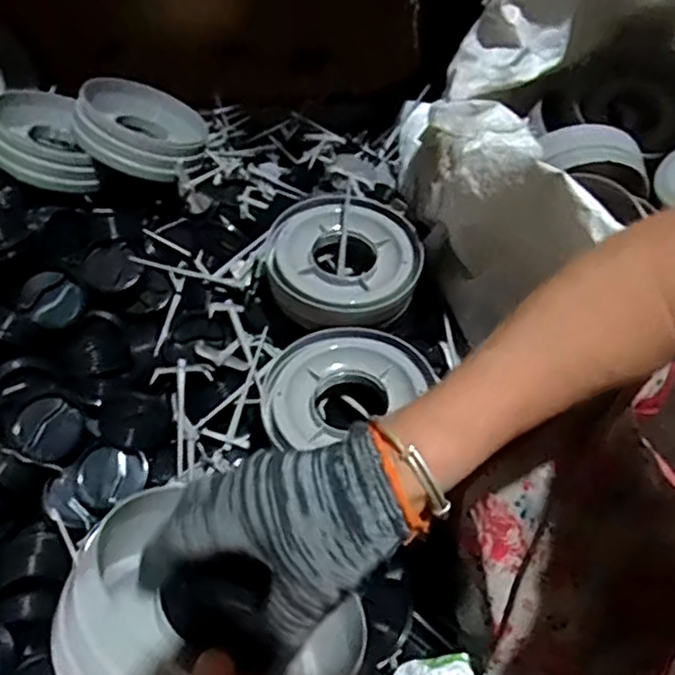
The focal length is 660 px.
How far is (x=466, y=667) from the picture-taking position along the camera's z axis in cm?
52.0

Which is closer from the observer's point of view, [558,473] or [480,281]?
[558,473]

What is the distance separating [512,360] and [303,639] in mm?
169

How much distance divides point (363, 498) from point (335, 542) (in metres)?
0.025

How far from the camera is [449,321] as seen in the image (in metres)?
0.716

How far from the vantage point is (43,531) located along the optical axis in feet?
2.089

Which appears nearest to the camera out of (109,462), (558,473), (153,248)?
(558,473)

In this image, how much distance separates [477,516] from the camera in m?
0.478

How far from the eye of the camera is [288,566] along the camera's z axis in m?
0.313

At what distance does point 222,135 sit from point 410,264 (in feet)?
1.458

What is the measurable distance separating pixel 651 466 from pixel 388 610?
0.929 ft

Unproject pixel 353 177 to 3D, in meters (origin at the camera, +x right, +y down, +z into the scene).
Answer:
(0.022, -0.216, 0.889)

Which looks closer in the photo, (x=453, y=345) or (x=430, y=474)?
(x=430, y=474)

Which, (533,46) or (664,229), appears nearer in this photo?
(664,229)

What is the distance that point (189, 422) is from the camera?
0.686m

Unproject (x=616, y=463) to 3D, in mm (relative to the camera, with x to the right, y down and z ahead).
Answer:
(184, 83, 432)

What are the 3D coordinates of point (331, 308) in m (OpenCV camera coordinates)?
(-0.006, -0.029, 0.655)

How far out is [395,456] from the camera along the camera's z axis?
31.8 cm

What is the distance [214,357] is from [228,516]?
1.263 ft

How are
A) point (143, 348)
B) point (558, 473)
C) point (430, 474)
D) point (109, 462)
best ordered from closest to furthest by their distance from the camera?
point (430, 474) → point (558, 473) → point (109, 462) → point (143, 348)

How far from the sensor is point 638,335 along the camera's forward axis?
310 mm

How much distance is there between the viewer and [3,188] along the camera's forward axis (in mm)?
772

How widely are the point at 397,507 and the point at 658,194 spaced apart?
576 millimetres
